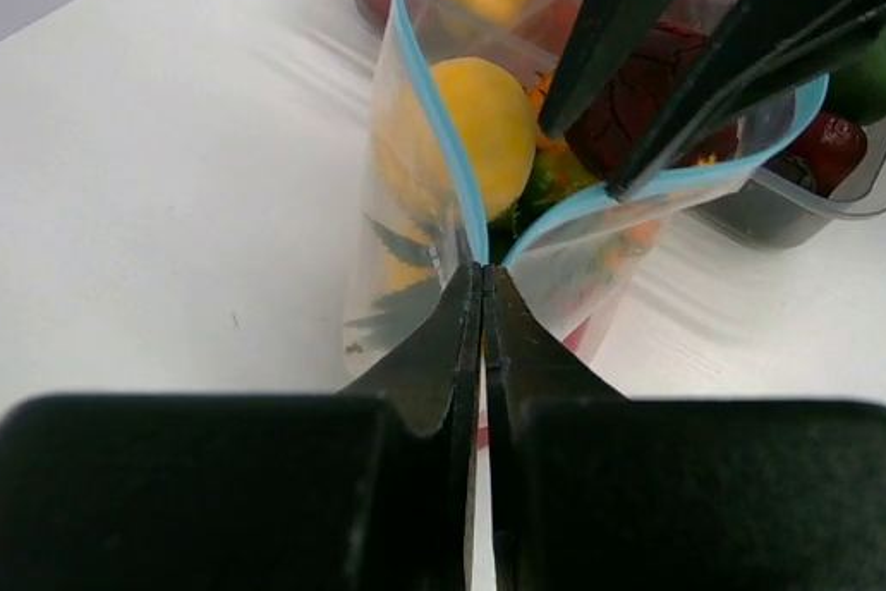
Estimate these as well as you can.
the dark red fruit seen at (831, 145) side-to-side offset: Right: 8.3 in.
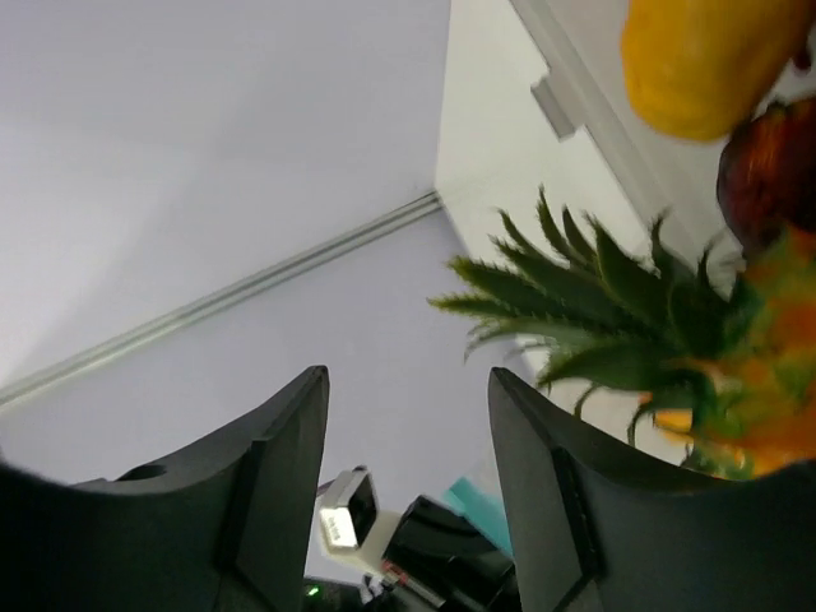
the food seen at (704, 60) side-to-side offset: Right: 4.0 in.
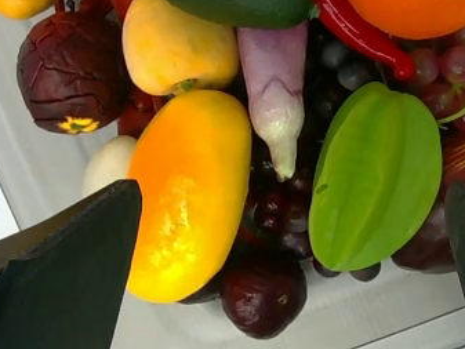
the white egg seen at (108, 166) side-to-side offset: Left: 4.1 in.
